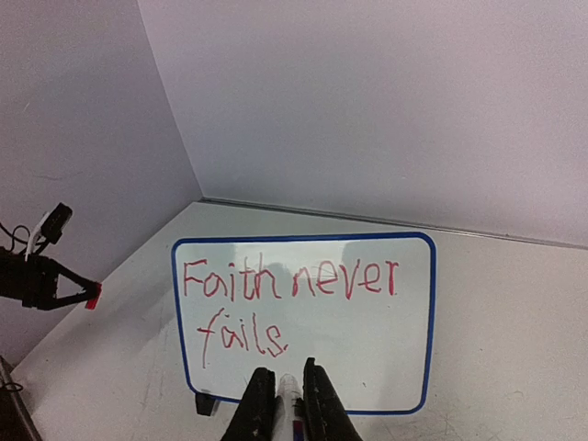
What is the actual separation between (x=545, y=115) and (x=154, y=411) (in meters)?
0.754

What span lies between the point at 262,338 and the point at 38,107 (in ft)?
2.136

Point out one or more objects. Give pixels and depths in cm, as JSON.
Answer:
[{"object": "marker", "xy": [289, 400], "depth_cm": 7.9}, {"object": "whiteboard", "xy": [386, 349], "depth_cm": 30.5}]

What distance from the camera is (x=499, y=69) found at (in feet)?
1.226

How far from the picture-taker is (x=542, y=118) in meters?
0.374

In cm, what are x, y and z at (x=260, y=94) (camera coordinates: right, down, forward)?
(-5.8, -27.8, 64.7)

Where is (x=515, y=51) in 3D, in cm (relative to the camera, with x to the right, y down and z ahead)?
(34.4, -25.6, 34.2)

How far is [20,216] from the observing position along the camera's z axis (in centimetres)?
50.6

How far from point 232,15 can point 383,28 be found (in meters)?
0.313

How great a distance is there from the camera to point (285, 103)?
0.630 metres

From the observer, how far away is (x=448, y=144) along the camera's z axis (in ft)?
1.639

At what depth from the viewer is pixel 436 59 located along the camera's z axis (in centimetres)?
42.1

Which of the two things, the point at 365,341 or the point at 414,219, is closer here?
the point at 365,341

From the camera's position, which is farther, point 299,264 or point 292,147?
point 292,147

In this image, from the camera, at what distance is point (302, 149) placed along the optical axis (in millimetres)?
680

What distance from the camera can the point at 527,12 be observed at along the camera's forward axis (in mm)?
293

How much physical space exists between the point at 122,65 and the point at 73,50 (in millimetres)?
142

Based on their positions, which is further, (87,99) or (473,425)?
(87,99)
